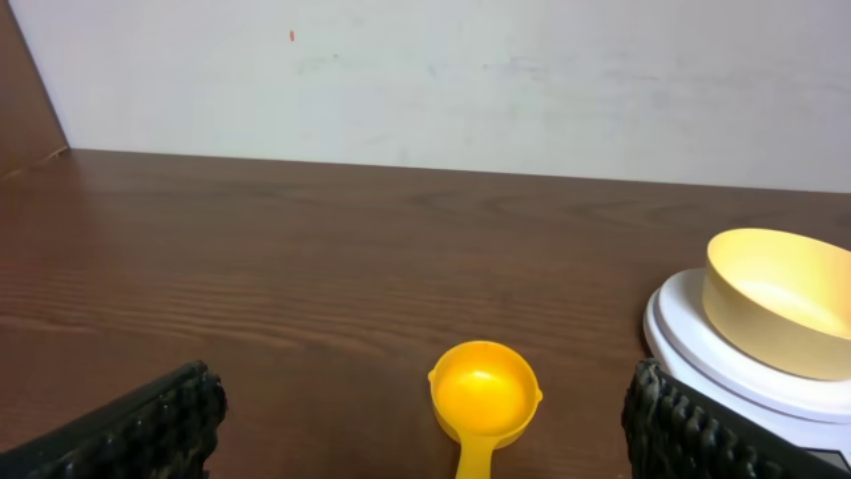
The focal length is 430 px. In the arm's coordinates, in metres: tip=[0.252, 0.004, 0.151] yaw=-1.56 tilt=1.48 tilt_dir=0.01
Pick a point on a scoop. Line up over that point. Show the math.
Scoop: at (486, 393)
Spot straight below the gripper: below the image
Offset right in the image ≈ 0.043 m
Offset up in the image ≈ 0.125 m
Image right, in the arm's axes = (cos(yaw), sin(yaw)) = (cos(-1.56), sin(-1.56)) = (0.011, -1.000)
Image up, in the arm's axes = (-sin(yaw), cos(yaw)) = (1.000, 0.011)
Move = offset right × image right + offset up × image up = 0.043 × (0.011, -1.000) + 0.125 × (1.000, 0.011) = (0.125, -0.042) m
Target = tip + move = (0.252, 0.004) + (0.125, -0.042) = (0.377, -0.038) m
Distance to move = √(0.125² + (-0.042)²) = 0.132 m
Already lined up (within 0.02 m)? 0.132 ≥ 0.02, so no
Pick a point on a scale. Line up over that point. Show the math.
Scale: at (799, 406)
Spot straight below the gripper: below the image
Offset right in the image ≈ 0.223 m
Offset up in the image ≈ 0.101 m
Image right, in the arm's axes = (cos(yaw), sin(yaw)) = (cos(-1.56), sin(-1.56)) = (0.011, -1.000)
Image up, in the arm's axes = (-sin(yaw), cos(yaw)) = (1.000, 0.011)
Move = offset right × image right + offset up × image up = 0.223 × (0.011, -1.000) + 0.101 × (1.000, 0.011) = (0.103, -0.222) m
Target = tip + move = (0.252, 0.004) + (0.103, -0.222) = (0.355, -0.218) m
Distance to move = √(0.103² + (-0.222)²) = 0.245 m
Already lined up (within 0.02 m)? 0.245 ≥ 0.02, so no
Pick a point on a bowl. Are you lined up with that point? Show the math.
Bowl: at (778, 273)
Spot straight below the gripper: below the image
Offset right in the image ≈ 0.268 m
Offset up in the image ≈ 0.199 m
Image right, in the arm's axes = (cos(yaw), sin(yaw)) = (cos(-1.56), sin(-1.56)) = (0.011, -1.000)
Image up, in the arm's axes = (-sin(yaw), cos(yaw)) = (1.000, 0.011)
Move = offset right × image right + offset up × image up = 0.268 × (0.011, -1.000) + 0.199 × (1.000, 0.011) = (0.202, -0.266) m
Target = tip + move = (0.252, 0.004) + (0.202, -0.266) = (0.454, -0.262) m
Distance to move = √(0.202² + (-0.266)²) = 0.334 m
Lined up (within 0.02 m)? 0.334 ≥ 0.02, so no
